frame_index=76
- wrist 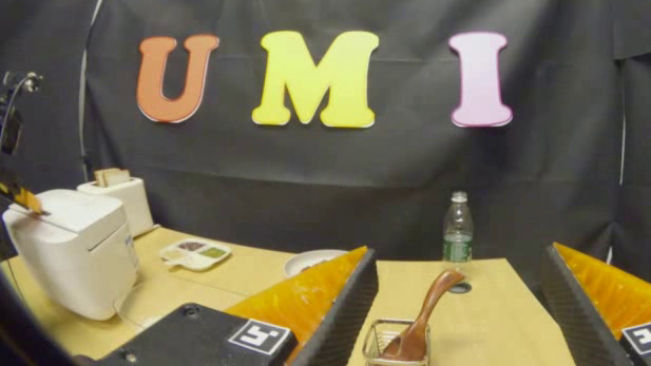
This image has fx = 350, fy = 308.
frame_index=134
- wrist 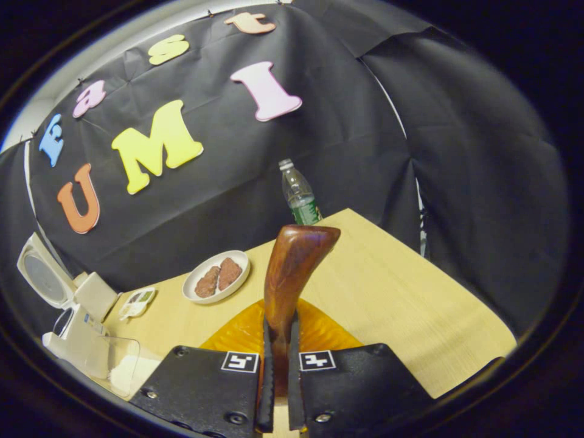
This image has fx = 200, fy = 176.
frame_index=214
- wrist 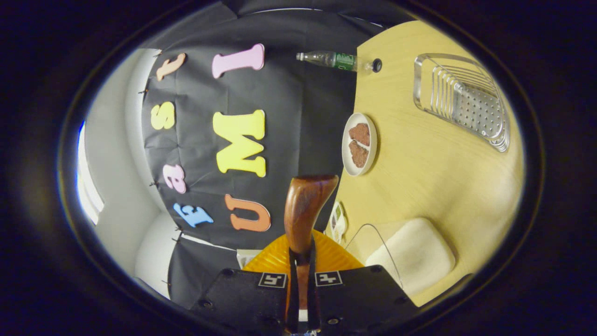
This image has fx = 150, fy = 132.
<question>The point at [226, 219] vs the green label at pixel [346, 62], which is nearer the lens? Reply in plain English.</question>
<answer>The green label at pixel [346, 62].</answer>
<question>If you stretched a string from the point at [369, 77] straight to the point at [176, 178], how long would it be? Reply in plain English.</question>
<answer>I get 48.4 in.</answer>
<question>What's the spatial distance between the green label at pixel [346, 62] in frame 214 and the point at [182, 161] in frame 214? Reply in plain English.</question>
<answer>Estimated: 39.8 in.</answer>
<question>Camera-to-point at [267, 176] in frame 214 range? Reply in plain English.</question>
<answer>The camera is 29.8 in from the point at [267, 176] in frame 214.</answer>
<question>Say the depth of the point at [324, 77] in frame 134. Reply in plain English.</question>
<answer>Roughly 21.6 in from the viewpoint.</answer>
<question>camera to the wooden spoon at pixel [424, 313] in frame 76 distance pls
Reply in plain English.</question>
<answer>Estimated at 15.2 in.</answer>
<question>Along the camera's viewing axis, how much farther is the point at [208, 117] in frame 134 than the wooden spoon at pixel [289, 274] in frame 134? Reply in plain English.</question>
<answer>Around 18.3 in deeper.</answer>
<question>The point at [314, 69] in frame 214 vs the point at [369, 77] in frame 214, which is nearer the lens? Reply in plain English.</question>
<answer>Pretty sure it's the point at [369, 77] in frame 214.</answer>
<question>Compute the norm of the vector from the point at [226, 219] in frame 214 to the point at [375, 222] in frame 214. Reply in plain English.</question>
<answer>Estimated: 36.0 in.</answer>
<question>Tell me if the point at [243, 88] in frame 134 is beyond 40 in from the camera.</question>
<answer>No</answer>
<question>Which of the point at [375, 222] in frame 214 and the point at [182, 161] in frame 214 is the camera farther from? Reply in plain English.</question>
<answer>That's the point at [182, 161] in frame 214.</answer>
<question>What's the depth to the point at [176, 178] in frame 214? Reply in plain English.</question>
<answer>30.7 in from the camera.</answer>
